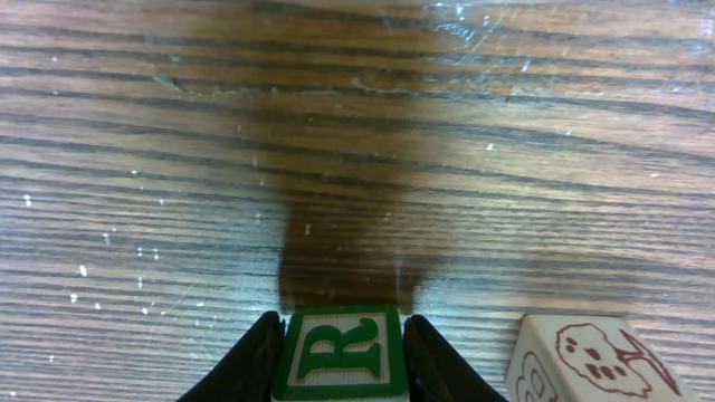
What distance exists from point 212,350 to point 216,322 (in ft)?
0.037

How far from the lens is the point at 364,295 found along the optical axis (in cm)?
10.2

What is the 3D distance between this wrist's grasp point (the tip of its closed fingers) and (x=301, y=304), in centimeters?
1.8

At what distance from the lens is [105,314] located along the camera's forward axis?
0.107 meters

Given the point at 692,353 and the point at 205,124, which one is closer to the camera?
the point at 205,124

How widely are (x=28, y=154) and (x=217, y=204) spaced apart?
0.048m

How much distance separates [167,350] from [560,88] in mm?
130

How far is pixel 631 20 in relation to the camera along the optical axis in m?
0.074

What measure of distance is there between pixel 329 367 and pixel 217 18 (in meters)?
0.079

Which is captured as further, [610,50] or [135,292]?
[135,292]

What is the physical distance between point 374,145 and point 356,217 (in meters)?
0.019

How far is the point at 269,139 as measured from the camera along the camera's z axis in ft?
0.279

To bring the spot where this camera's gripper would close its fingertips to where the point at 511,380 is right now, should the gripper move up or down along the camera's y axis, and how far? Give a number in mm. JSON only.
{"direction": "down", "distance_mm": 20}

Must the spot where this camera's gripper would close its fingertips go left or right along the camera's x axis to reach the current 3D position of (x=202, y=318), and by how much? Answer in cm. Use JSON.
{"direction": "left", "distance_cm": 4.5}

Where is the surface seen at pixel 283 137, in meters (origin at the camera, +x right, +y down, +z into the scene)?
(-0.017, -0.014, 0.085)

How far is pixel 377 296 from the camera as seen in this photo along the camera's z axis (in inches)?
4.02

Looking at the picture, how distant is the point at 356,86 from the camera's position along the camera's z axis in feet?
0.263

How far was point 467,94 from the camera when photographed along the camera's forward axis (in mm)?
80

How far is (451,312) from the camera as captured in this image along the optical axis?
0.104m

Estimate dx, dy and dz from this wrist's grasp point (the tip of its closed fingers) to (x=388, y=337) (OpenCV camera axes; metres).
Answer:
(0.008, -0.001, -0.008)

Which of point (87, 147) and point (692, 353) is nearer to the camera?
point (87, 147)

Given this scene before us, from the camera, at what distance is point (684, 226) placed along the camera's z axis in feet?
0.301

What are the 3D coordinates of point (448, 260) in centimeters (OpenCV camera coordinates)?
(2.5, 1.6, 9.7)

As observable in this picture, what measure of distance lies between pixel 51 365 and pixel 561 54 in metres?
0.169

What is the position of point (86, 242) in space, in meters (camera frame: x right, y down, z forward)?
(-0.073, 0.012, 0.097)
